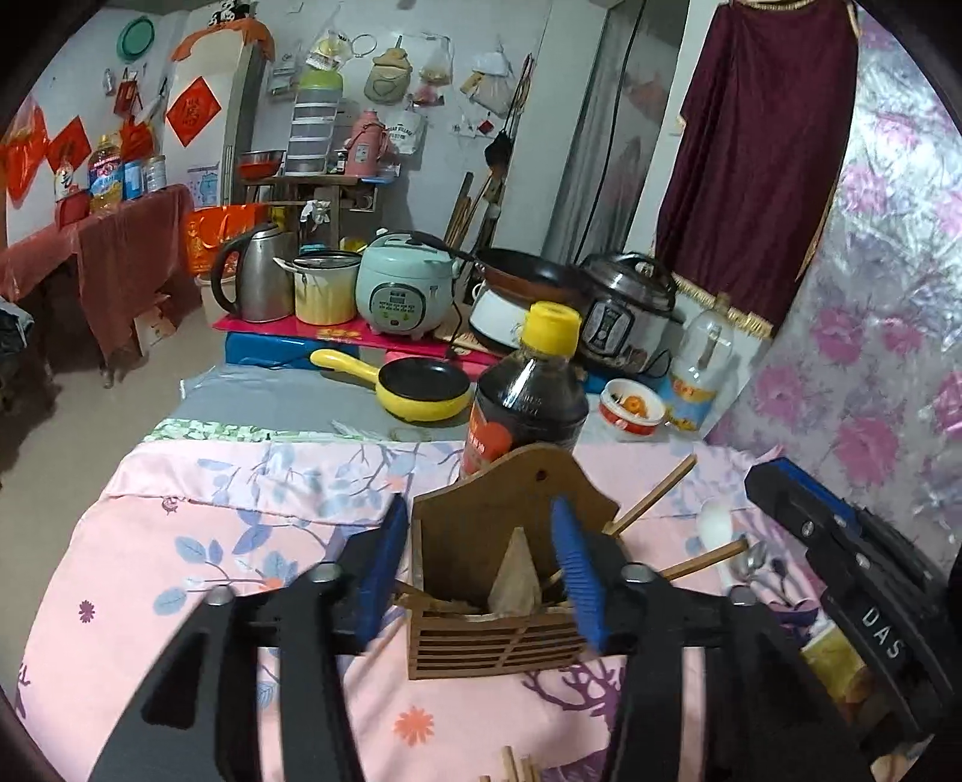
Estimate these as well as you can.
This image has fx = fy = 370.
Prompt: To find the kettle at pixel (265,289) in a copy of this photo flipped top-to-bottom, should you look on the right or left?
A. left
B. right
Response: A

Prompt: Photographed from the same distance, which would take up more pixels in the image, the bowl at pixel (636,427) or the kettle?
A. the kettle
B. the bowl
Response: A

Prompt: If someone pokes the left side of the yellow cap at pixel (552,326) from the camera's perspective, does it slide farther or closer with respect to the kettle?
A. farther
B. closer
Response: A

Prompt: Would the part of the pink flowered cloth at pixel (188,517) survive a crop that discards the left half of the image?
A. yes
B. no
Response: B

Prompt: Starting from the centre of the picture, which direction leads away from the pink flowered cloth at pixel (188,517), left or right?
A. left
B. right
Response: B

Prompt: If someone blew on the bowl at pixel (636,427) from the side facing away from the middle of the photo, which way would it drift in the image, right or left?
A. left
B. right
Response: A

